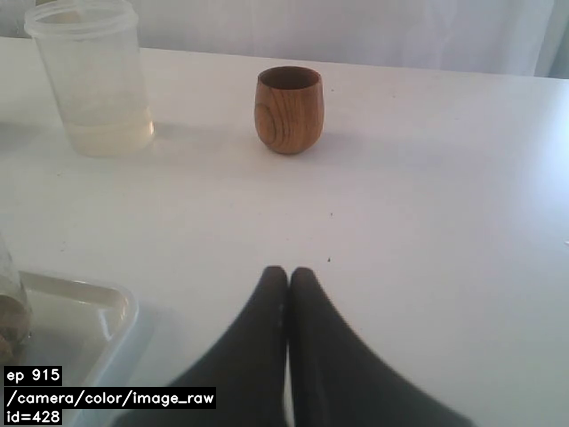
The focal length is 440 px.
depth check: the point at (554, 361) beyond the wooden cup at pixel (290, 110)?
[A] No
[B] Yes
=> [A]
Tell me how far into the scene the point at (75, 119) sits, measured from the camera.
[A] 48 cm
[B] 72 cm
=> [A]
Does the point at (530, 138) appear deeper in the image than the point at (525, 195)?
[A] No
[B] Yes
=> [B]
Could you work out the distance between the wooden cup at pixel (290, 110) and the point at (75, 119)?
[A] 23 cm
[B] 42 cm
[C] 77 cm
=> [A]
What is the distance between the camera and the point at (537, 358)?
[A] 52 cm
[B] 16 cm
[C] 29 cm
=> [C]
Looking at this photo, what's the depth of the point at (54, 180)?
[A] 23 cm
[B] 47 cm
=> [B]
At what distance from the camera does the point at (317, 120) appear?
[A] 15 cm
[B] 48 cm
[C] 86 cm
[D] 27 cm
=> [B]
